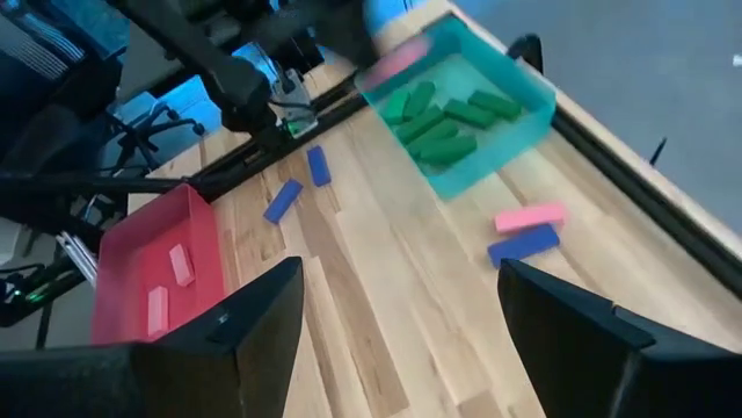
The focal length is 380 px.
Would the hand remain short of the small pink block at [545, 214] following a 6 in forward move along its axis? Yes
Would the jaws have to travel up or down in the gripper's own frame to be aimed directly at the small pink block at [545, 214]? down
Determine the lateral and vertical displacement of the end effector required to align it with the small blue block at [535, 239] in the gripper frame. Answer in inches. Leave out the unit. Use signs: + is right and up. (+7, -5)
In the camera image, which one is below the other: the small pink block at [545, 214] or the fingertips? The fingertips
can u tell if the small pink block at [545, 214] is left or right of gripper right
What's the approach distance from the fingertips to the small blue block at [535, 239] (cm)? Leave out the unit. 28
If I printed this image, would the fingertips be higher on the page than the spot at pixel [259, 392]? Yes
